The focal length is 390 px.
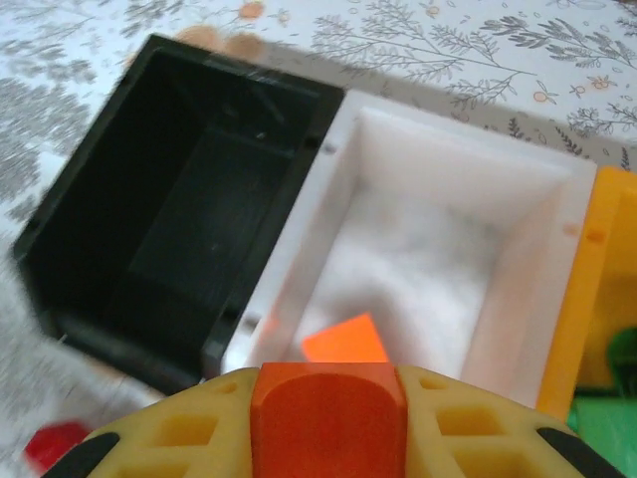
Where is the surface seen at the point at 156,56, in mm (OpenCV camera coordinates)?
(-92, -102, 216)

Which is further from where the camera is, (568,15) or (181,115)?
(568,15)

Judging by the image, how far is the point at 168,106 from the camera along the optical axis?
23.8 centimetres

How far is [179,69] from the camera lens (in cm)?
22.2

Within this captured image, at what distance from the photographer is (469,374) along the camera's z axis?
206 millimetres

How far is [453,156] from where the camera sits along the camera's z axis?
0.195 metres

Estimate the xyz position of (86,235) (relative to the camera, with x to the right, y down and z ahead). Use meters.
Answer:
(-0.131, -0.002, 0.214)

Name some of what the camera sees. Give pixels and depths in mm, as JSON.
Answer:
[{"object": "smooth orange brick", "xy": [327, 408], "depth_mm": 79}]

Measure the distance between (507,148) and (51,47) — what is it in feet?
1.219

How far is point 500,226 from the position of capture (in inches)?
9.46

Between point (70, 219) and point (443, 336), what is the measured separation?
0.216 metres

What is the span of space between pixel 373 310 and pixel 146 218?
0.523ft

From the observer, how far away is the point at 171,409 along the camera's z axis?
0.071 m

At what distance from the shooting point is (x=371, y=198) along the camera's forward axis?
0.844 ft

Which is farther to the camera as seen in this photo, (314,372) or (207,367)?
(207,367)

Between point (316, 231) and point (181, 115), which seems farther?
point (181, 115)

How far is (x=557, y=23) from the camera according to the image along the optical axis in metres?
0.288
